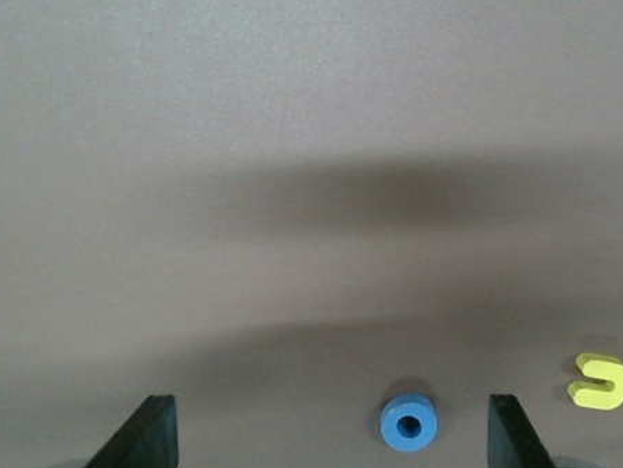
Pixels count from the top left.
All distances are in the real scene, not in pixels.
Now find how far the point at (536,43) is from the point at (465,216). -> approximately 7.5 centimetres
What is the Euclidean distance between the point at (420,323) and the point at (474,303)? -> approximately 2.5 centimetres
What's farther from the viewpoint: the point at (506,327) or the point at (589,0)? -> the point at (506,327)
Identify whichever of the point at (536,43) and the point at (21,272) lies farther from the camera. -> the point at (21,272)
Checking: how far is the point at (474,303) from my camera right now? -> approximately 23.0 centimetres
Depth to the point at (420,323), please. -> approximately 23.3 centimetres
